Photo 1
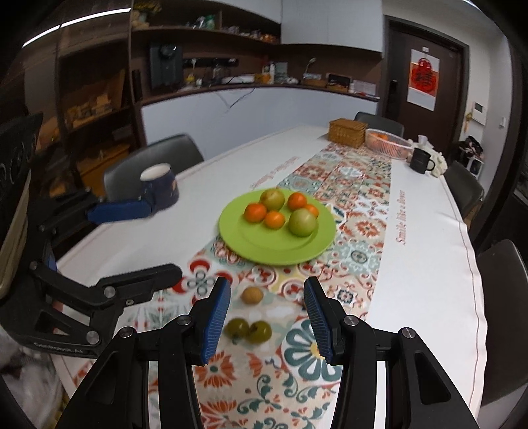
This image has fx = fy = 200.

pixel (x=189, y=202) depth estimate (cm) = 46.2
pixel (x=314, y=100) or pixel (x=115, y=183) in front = pixel (x=115, y=183)
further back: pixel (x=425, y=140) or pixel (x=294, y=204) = pixel (x=425, y=140)
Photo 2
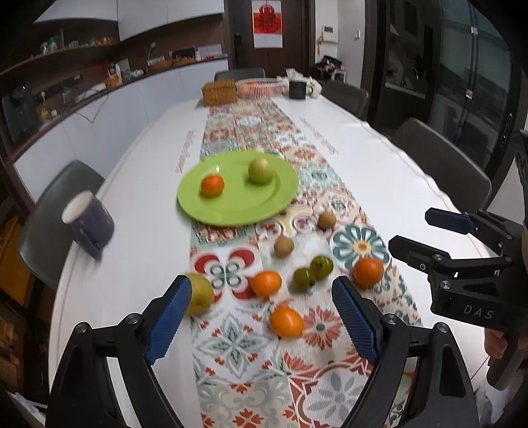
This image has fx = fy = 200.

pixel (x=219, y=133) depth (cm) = 57.0
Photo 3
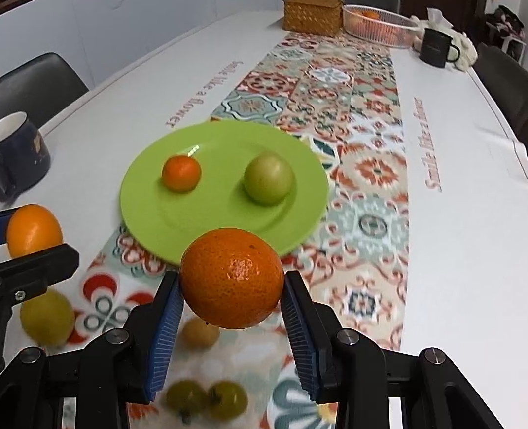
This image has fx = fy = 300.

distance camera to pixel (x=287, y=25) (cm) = 76.2
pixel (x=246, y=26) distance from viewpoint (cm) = 79.7
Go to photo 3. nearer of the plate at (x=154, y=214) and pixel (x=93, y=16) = plate at (x=154, y=214)
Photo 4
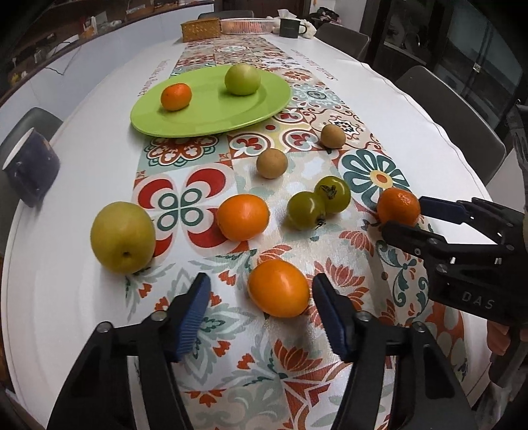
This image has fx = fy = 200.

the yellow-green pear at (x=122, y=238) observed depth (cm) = 10.0
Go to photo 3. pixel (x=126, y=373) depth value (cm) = 6.6
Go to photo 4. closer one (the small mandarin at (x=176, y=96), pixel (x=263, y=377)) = pixel (x=263, y=377)
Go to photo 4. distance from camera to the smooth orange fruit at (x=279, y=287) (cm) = 10.4
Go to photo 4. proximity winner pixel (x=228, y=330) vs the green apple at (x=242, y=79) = pixel (x=228, y=330)
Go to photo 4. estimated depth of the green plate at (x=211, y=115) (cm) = 21.3
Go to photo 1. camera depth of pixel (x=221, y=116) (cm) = 120.5
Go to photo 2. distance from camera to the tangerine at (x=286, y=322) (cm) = 18.6
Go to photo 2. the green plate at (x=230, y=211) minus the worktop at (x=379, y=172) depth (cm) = -8.4
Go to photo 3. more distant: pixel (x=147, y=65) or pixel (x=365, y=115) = pixel (x=147, y=65)
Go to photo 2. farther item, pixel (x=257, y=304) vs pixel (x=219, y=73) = pixel (x=219, y=73)
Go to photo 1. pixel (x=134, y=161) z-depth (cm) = 50.2
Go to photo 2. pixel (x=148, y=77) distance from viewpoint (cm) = 132.0
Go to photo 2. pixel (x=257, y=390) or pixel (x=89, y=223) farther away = pixel (x=89, y=223)
